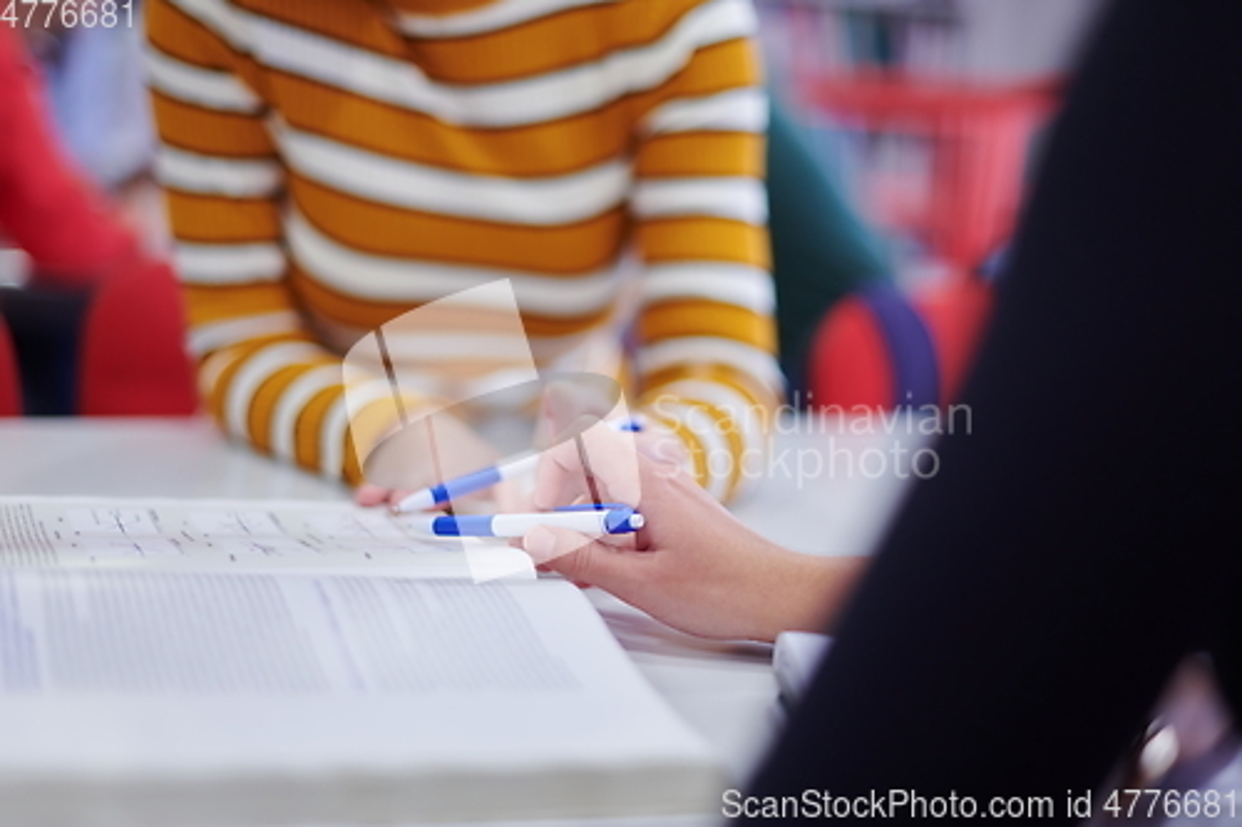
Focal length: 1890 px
The distance between the lens and the blue pen @ x=485, y=478 is 93.2 centimeters.
The span of the blue pen @ x=485, y=478 along its longest direction is 13.0 centimeters.
